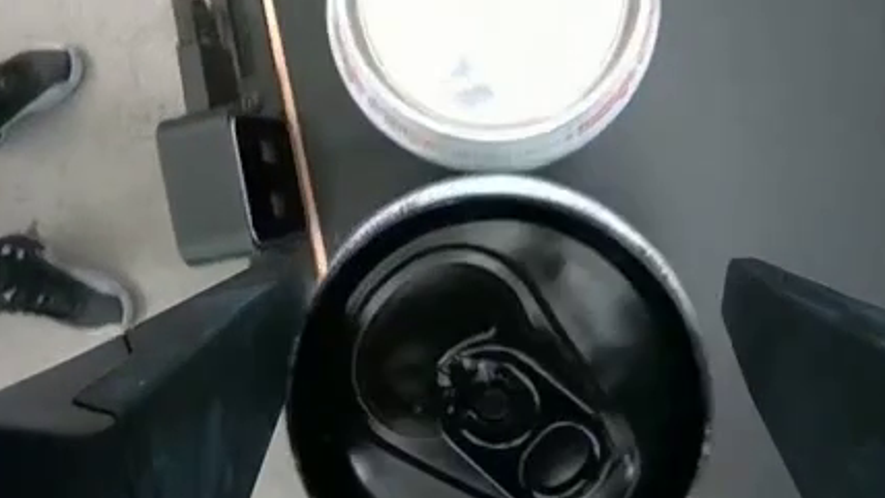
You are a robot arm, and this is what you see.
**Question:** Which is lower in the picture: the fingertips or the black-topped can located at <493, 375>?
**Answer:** the black-topped can located at <493, 375>

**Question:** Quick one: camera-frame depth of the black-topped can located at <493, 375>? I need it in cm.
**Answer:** about 8.3 cm

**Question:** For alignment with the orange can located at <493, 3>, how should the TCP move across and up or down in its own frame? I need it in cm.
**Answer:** left 0.3 cm, up 3.9 cm

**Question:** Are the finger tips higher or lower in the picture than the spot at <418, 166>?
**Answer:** lower

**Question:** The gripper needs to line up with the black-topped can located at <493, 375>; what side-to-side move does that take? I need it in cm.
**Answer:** left 0.6 cm

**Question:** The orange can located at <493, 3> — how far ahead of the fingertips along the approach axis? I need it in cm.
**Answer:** about 3.3 cm

